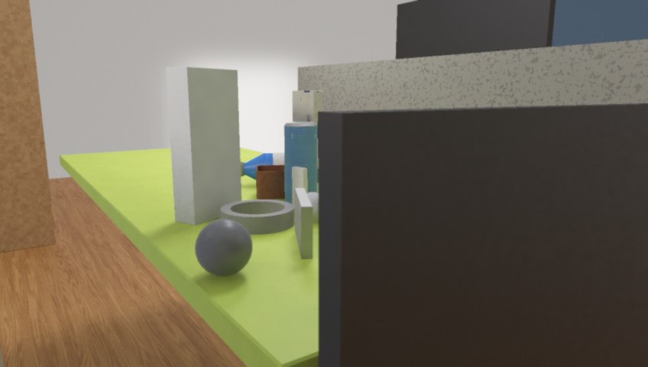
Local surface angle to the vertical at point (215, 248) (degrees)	17
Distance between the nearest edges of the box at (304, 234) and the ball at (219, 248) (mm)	59
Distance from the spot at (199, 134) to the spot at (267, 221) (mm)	155
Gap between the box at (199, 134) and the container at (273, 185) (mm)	76
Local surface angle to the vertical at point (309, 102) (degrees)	0
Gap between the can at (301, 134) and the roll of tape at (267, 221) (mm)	56
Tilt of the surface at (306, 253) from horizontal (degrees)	90
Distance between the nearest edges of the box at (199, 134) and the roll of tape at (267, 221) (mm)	19
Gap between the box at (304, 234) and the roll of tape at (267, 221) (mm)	17
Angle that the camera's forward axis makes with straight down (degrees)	79
